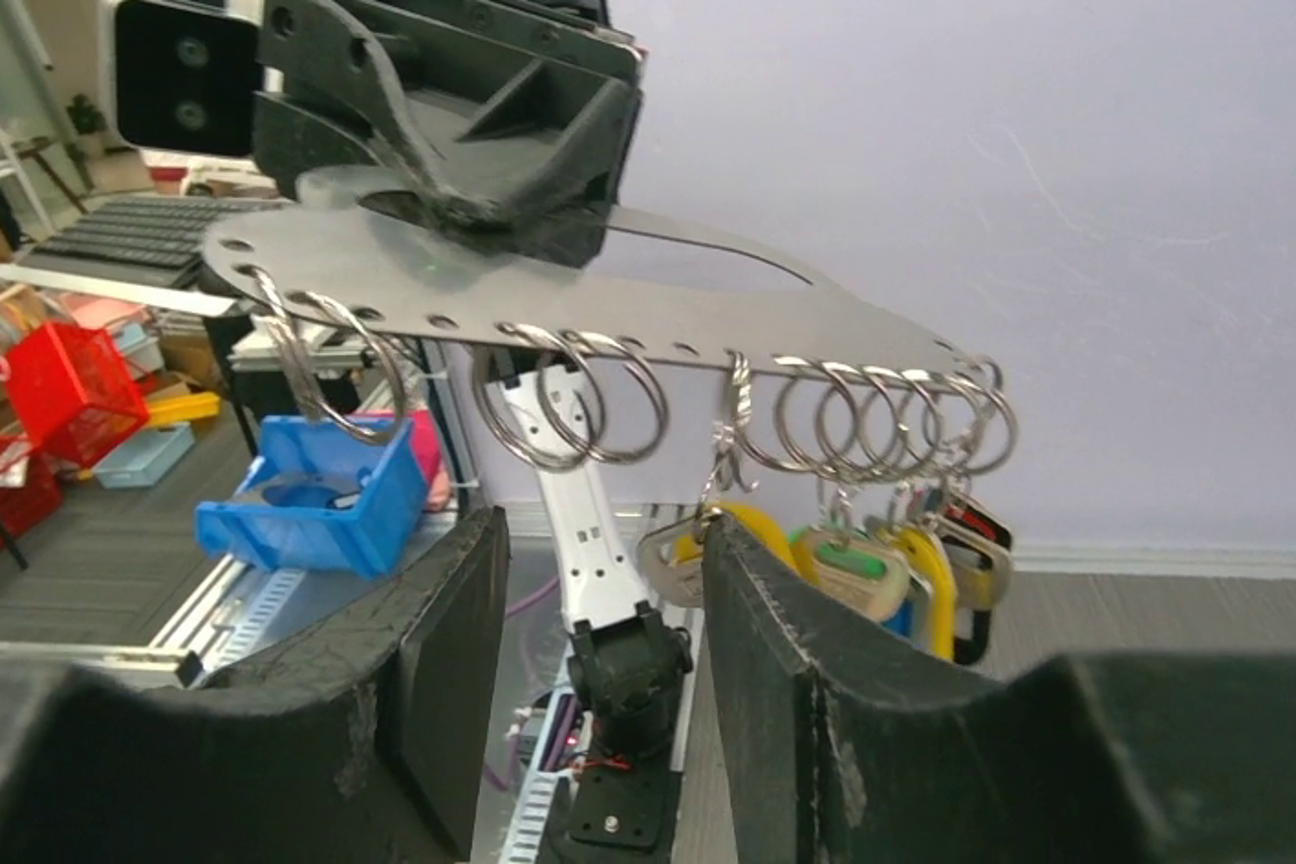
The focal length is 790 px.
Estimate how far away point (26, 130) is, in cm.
369.0
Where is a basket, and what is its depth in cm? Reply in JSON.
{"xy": [81, 407], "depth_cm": 265.7}
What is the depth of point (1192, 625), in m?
0.684
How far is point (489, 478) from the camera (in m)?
0.939
